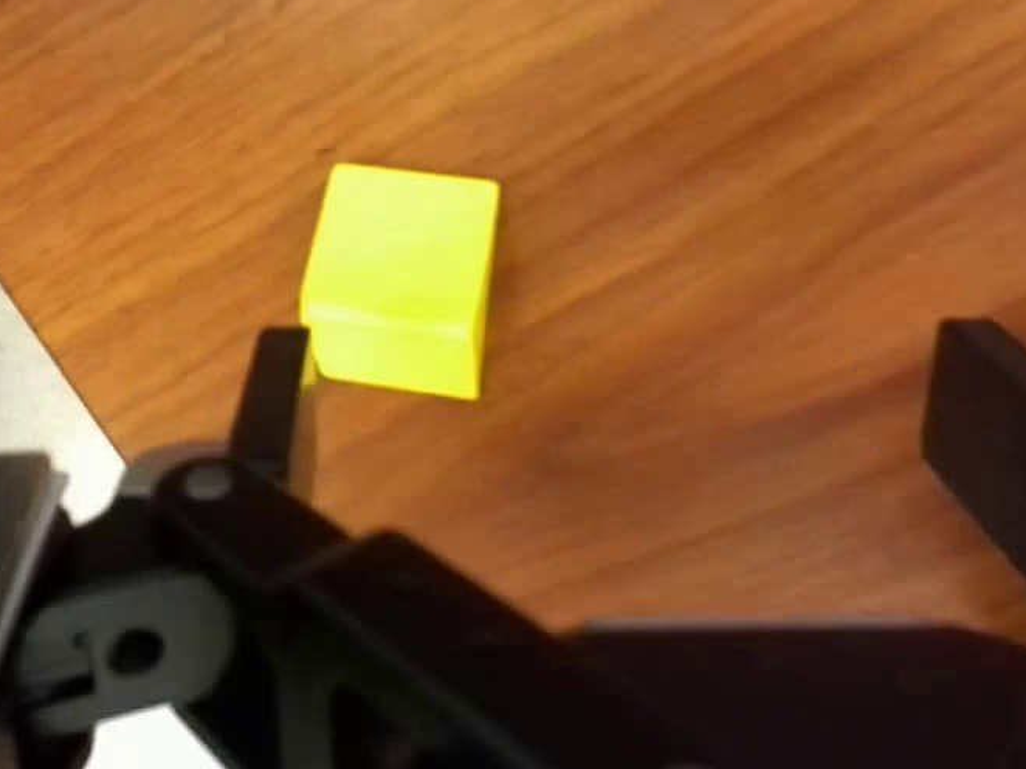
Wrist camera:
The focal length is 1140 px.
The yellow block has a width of 3cm.
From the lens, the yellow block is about 18cm away.
